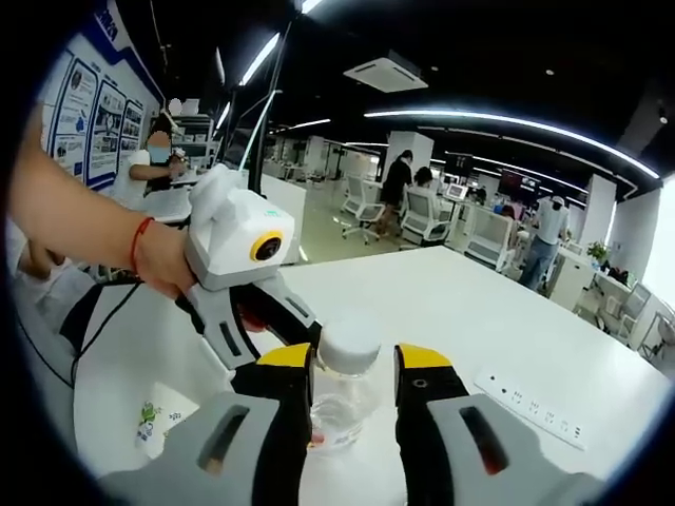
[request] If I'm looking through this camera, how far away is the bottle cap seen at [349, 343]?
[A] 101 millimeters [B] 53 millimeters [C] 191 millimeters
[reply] [A] 101 millimeters
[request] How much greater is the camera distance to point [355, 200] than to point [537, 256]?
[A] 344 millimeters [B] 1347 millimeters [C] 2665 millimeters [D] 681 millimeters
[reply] [B] 1347 millimeters
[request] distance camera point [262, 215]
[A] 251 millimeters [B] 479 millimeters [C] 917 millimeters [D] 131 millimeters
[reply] [D] 131 millimeters
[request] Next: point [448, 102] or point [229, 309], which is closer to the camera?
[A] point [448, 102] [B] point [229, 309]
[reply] [B] point [229, 309]
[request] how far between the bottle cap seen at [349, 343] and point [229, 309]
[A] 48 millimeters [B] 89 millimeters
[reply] [B] 89 millimeters
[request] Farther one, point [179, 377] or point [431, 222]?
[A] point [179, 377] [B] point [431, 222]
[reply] [B] point [431, 222]
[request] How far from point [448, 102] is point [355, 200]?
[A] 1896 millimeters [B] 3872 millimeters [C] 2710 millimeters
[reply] [C] 2710 millimeters
